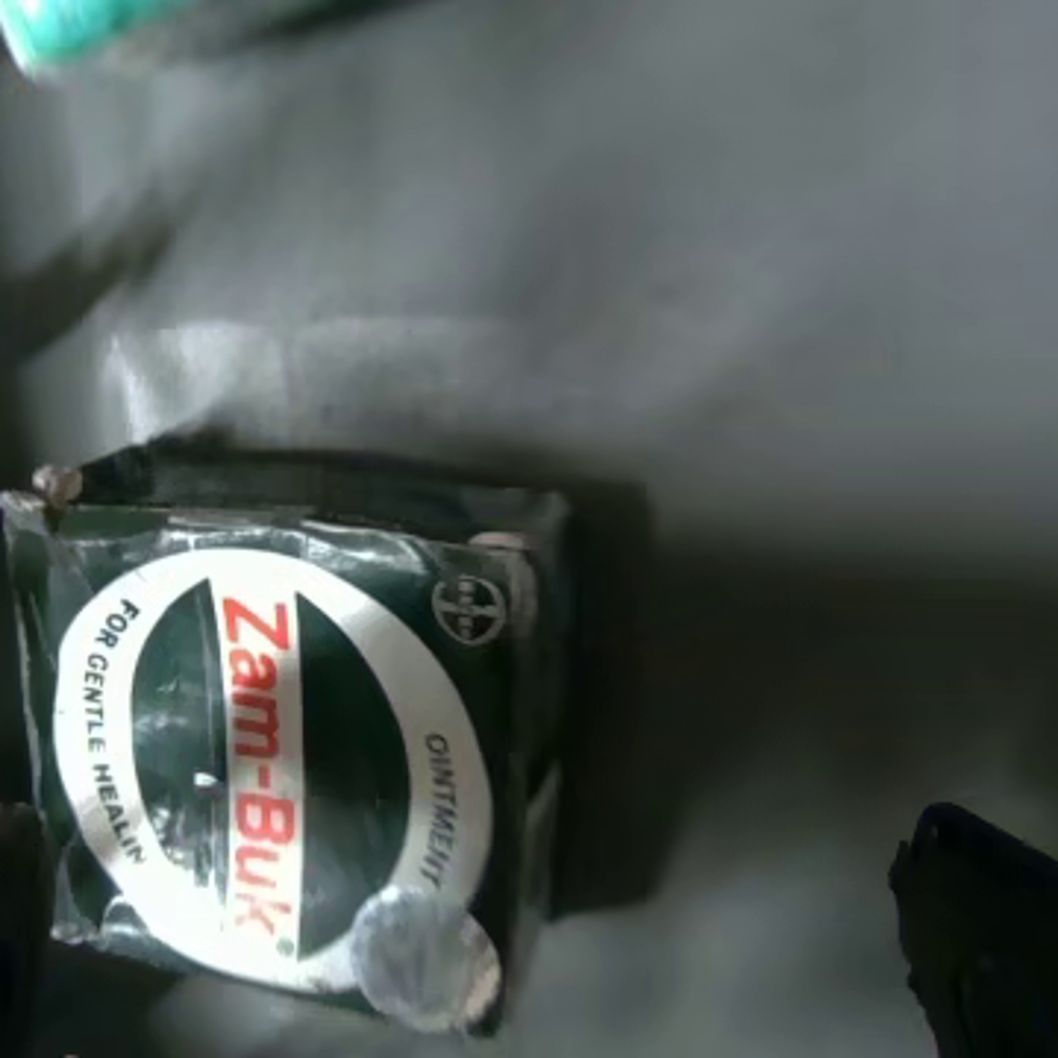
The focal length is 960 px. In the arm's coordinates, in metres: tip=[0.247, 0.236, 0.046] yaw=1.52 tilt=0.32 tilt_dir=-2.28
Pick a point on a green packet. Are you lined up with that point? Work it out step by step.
Green packet: pixel (298, 618)
Going straight down, the gripper lands at: (471, 835)
Gap right in the image ≈ -0.019 m
Gap up in the image ≈ 0.022 m
Image right, in the arm's axes = (cos(yaw), sin(yaw)) = (cos(1.52), sin(1.52)) = (0.051, 0.999)
Image up, in the arm's axes = (-sin(yaw), cos(yaw)) = (-0.999, 0.051)
Move = gap right × image right + gap up × image up = -0.019 × (0.051, 0.999) + 0.022 × (-0.999, 0.051) = (-0.023, -0.018) m
Goal = tip + move = (0.247, 0.236) + (-0.023, -0.018) = (0.224, 0.218) m
Length of the move = √((-0.023)² + (-0.018)²) = 0.029 m
Lined up (within 0.02 m)? 0.029 ≥ 0.02, so no
